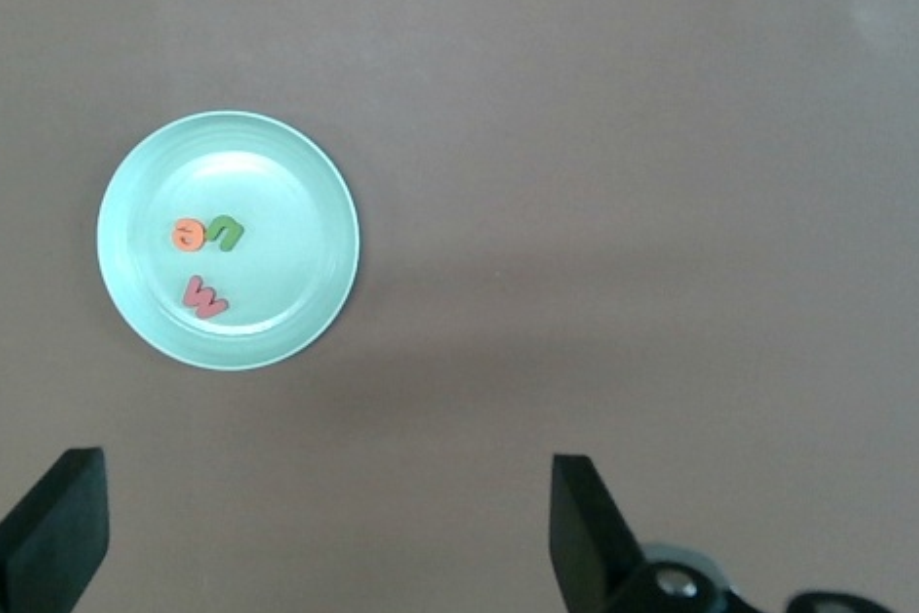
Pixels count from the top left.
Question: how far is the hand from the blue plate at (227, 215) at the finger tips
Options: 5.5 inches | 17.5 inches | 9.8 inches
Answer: 17.5 inches

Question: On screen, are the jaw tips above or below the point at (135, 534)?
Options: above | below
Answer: above

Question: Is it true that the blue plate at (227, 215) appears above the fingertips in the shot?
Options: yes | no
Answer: yes

